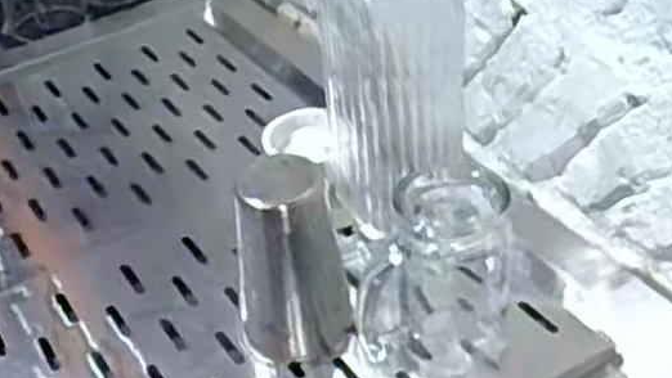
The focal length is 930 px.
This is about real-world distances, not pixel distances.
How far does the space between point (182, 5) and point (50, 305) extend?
495 mm

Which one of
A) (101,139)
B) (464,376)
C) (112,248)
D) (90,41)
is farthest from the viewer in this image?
(90,41)

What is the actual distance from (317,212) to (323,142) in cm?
12.3

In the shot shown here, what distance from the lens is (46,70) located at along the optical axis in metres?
1.004

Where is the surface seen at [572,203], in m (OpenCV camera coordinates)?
(0.207, 0.013, 0.818)

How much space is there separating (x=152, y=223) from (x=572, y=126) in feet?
1.185

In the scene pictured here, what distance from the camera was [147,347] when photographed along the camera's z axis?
0.683 metres

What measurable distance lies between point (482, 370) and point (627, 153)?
0.703 ft

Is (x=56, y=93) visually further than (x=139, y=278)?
Yes

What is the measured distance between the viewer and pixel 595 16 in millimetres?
695

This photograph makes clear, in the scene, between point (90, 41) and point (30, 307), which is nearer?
point (30, 307)

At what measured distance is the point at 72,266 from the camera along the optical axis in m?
0.760

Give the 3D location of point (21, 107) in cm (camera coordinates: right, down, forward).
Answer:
(-33.0, -8.5, 97.4)

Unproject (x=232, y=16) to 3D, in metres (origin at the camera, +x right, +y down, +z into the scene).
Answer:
(-0.123, -0.205, 1.111)

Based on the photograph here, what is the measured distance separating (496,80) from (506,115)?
0.033m

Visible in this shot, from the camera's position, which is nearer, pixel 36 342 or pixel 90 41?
pixel 36 342

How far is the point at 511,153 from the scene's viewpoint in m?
0.862

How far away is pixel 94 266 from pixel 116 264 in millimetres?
19

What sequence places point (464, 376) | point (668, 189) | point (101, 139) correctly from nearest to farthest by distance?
1. point (464, 376)
2. point (668, 189)
3. point (101, 139)

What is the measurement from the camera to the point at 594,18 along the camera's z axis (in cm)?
69.5

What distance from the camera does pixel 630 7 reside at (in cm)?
66.1

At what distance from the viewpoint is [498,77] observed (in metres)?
0.825

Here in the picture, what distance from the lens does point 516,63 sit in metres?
0.795
